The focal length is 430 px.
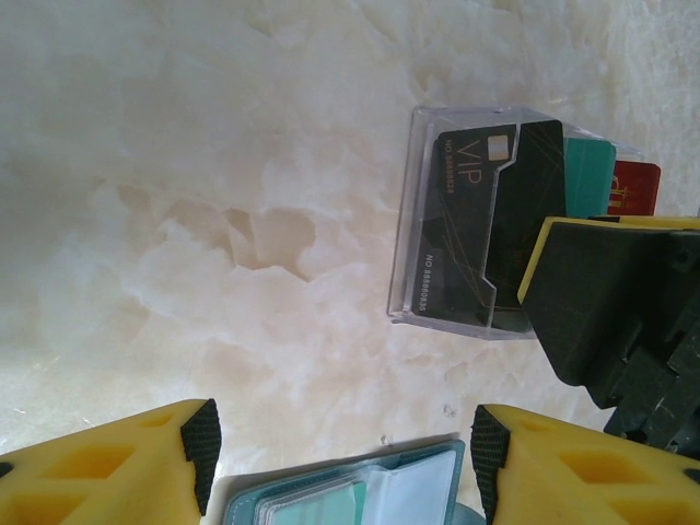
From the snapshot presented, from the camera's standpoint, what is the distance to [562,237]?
0.149m

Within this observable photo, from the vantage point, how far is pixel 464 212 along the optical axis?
0.198 m

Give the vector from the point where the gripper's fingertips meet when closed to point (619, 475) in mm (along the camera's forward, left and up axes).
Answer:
(-26, -43, 1)

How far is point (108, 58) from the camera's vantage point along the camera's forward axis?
0.413 feet

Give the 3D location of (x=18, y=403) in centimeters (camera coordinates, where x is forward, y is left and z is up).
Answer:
(12.4, 9.4, -4.0)

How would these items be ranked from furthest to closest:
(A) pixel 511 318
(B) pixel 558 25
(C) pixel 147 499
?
(B) pixel 558 25
(A) pixel 511 318
(C) pixel 147 499

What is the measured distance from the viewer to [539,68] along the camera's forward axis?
27.2cm

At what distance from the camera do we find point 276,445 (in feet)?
0.602

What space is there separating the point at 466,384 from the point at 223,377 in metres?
0.165

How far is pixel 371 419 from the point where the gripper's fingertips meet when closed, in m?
0.133

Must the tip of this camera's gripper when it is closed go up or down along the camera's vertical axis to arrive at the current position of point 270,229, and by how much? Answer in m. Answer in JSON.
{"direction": "up", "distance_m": 0.049}

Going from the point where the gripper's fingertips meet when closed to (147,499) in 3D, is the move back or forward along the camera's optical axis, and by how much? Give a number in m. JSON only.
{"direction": "back", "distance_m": 0.031}

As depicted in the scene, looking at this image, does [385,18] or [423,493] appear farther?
[423,493]

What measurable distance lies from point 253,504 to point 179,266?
10.1 centimetres

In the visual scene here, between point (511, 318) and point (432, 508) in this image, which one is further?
point (432, 508)

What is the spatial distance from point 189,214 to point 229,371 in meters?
0.061

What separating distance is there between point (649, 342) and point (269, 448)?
0.474 ft

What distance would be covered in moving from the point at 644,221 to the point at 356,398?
0.481 ft

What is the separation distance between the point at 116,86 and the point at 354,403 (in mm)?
163

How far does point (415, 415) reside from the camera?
0.789 feet

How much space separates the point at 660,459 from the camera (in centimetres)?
6.6

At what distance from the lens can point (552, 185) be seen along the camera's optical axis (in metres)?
0.186

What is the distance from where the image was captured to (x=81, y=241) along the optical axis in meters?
0.128

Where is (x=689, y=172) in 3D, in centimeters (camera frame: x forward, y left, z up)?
(50.9, -41.5, 11.2)

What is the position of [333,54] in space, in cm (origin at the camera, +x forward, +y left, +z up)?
(17.4, 0.4, 8.6)

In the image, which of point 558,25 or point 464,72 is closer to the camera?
point 464,72

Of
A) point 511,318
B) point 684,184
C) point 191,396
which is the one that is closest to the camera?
point 191,396
